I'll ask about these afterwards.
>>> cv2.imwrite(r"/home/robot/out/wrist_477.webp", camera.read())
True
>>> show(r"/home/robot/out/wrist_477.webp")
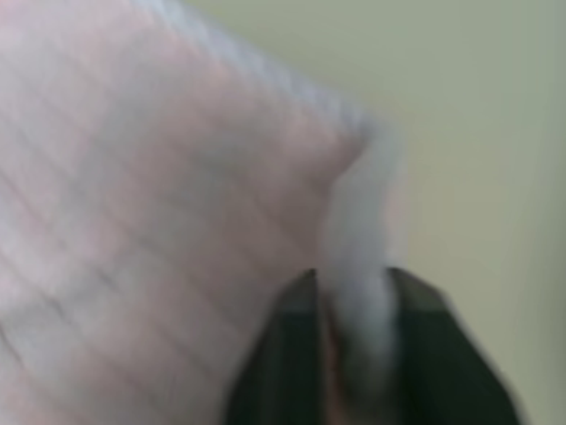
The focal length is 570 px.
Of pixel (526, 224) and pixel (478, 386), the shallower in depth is pixel (478, 386).
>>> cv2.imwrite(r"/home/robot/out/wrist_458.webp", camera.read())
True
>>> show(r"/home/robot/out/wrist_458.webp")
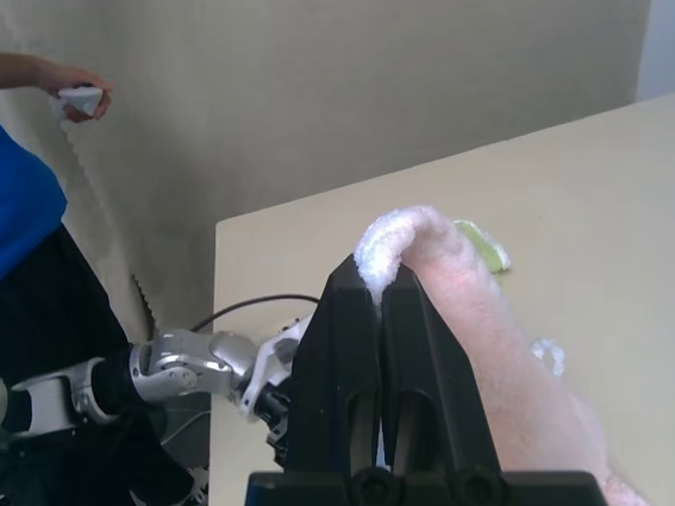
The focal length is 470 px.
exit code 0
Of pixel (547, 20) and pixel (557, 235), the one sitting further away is pixel (547, 20).
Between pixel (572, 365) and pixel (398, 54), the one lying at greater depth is pixel (398, 54).
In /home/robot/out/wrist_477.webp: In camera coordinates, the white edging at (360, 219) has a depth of 0.132 m.
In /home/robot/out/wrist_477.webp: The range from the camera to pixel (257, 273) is 0.142 m.
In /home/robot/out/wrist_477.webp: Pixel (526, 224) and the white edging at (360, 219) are 0.045 m apart.
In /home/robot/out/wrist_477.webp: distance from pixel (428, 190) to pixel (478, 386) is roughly 0.071 m
